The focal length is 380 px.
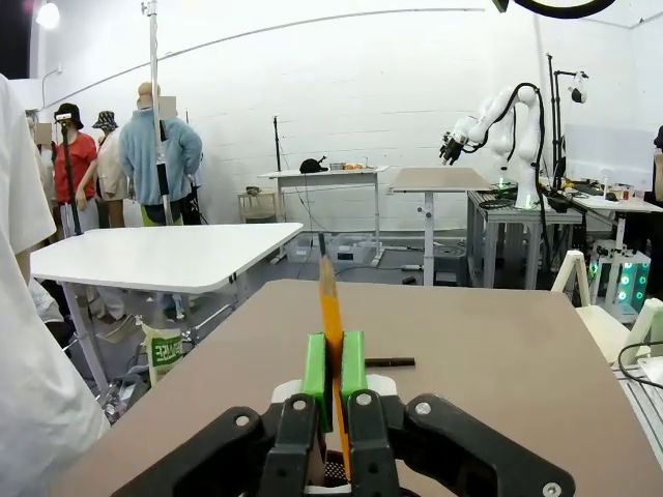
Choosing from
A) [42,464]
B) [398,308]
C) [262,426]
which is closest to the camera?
[262,426]

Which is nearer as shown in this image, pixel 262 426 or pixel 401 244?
pixel 262 426

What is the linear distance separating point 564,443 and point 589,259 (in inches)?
89.18

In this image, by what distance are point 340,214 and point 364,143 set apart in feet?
2.794

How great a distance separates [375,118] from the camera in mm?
3823

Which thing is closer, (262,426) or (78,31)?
(262,426)

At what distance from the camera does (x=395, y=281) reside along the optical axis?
10.489 ft

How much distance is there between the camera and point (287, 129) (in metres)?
4.100

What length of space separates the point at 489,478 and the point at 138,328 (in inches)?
112.50

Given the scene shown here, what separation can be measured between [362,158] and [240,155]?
148.9 cm

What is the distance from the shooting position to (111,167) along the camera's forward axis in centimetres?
296.6

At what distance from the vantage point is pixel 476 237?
251.1 centimetres

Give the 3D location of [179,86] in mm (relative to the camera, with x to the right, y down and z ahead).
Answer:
(-2010, -2230, 4222)

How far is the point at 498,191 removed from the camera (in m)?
2.534

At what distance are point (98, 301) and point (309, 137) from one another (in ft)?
9.125

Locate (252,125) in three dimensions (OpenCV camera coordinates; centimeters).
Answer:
(-98.0, -157.4, 418.6)

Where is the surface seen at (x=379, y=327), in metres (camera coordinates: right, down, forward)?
(0.069, 0.107, 0.575)

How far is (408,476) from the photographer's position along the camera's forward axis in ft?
0.984

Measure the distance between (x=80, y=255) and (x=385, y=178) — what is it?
10.934 ft

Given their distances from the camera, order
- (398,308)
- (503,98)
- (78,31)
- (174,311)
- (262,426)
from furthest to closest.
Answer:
(78,31)
(174,311)
(503,98)
(398,308)
(262,426)

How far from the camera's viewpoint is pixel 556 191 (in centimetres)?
226.9

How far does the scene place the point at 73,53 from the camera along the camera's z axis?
435.0 centimetres
